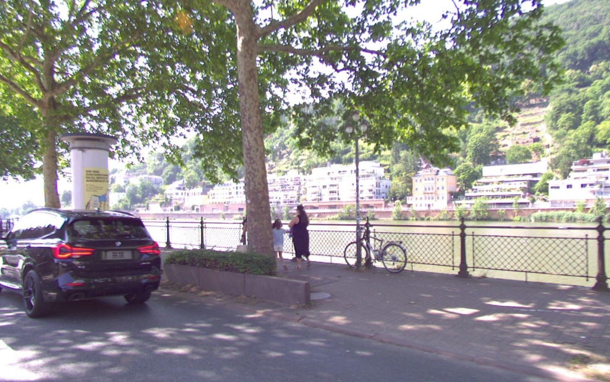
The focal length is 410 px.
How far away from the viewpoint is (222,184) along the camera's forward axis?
19.0 metres

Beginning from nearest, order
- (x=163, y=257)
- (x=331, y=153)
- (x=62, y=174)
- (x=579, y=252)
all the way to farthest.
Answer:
(x=163, y=257) → (x=579, y=252) → (x=331, y=153) → (x=62, y=174)

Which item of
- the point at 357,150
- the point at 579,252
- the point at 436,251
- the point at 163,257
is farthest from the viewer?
the point at 357,150

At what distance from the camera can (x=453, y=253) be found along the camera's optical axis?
932 centimetres

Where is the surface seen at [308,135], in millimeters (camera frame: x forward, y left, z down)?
(14715, -120, -1884)

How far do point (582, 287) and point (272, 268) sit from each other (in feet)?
18.7

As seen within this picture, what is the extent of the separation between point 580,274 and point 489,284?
1.56m

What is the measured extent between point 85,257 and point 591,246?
849 centimetres

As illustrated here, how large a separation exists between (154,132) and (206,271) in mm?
15071

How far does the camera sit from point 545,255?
8129 mm

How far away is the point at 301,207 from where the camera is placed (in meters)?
10.8

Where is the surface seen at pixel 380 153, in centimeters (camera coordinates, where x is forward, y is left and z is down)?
(1316, -237, -115)

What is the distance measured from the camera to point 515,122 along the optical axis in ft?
31.8

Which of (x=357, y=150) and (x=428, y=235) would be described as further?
(x=357, y=150)

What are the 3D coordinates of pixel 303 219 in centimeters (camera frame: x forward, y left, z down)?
(1073, 3, 72)

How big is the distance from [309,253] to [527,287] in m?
5.05

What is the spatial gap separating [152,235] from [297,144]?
9.59m

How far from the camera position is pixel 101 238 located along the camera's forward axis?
5.56 metres

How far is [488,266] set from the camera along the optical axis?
890 centimetres

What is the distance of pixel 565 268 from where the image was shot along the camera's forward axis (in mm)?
7821

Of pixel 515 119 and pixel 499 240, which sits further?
pixel 515 119

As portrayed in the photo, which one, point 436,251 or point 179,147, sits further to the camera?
point 179,147

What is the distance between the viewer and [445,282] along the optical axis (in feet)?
28.3
